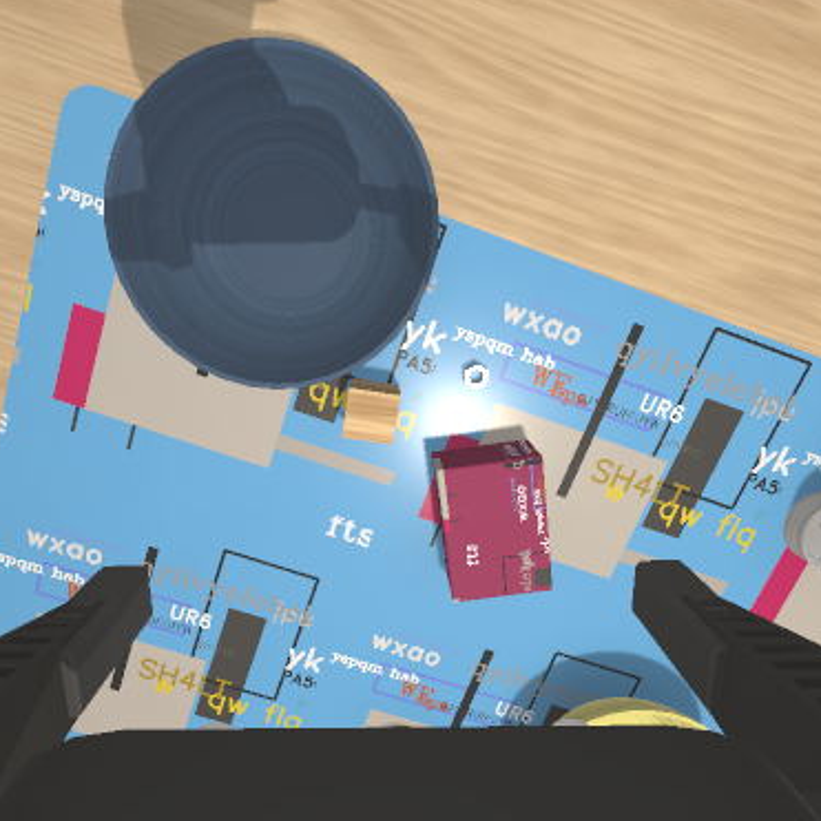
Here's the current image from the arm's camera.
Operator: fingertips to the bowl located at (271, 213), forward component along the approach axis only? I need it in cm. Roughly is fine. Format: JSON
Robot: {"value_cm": 20}
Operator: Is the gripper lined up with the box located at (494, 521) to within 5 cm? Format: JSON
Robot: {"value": false}
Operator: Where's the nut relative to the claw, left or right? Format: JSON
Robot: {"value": "right"}
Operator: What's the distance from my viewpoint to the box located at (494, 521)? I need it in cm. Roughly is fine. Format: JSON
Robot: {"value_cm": 29}
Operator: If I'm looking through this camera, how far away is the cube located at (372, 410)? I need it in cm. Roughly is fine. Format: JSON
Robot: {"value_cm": 28}
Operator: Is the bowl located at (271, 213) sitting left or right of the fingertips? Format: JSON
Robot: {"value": "left"}
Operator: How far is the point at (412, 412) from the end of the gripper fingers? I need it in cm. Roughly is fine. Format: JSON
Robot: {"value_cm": 21}
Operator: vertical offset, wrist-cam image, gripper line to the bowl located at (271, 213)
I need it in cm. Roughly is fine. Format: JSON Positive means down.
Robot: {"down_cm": -10}
